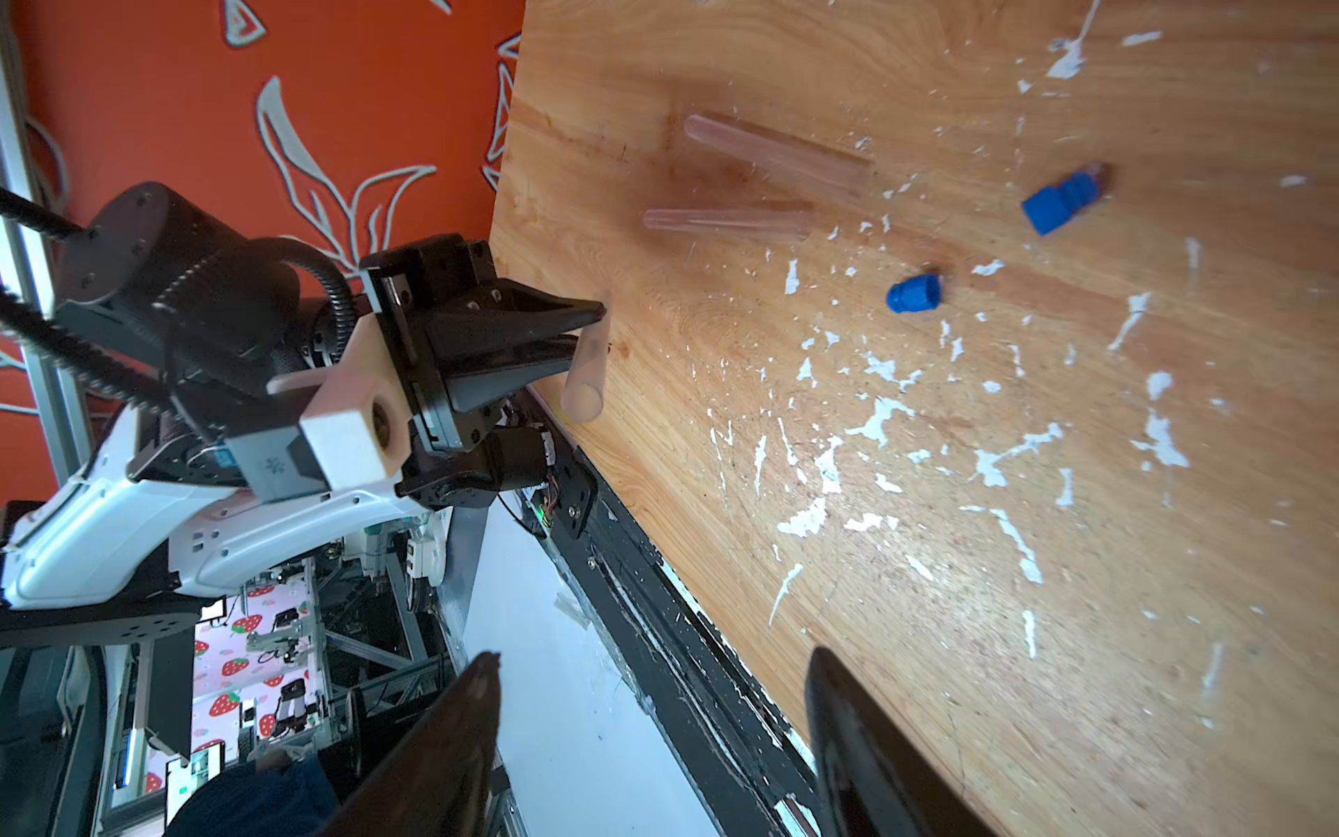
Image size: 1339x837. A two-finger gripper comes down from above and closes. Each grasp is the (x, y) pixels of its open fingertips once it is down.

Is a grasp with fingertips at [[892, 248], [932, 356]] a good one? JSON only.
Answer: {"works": true}

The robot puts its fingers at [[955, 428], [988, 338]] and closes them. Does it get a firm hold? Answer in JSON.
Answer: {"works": false, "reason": "misses"}

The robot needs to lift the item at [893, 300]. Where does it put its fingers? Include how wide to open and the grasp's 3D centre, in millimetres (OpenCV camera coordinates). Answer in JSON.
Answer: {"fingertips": [[912, 258], [920, 335]], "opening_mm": 36, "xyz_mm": [130, -52, 232]}

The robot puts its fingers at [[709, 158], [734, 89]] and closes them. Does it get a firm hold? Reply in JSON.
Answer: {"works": false, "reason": "off_balance"}

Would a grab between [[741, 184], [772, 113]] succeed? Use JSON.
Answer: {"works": true}

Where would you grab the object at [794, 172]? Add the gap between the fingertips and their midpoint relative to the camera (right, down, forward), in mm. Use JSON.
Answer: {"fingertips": [[749, 185], [774, 118]], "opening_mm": 38, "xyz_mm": [68, -152, 300]}

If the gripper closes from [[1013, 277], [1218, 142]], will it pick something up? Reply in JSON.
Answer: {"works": false, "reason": "slips"}

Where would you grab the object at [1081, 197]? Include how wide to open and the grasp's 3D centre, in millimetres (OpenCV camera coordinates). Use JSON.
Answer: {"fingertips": [[1038, 168], [1091, 243]], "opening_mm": 37, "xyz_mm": [166, -77, 190]}

